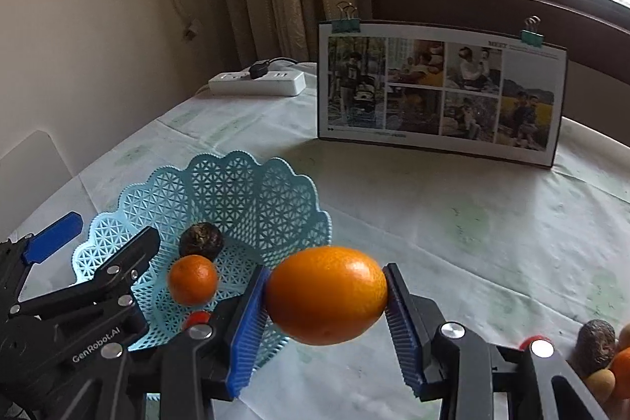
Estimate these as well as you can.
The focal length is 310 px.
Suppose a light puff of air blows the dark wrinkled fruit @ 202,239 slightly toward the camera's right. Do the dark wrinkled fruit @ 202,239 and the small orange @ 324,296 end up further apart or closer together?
closer together

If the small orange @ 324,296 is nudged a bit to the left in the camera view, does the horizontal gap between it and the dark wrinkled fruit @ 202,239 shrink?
yes

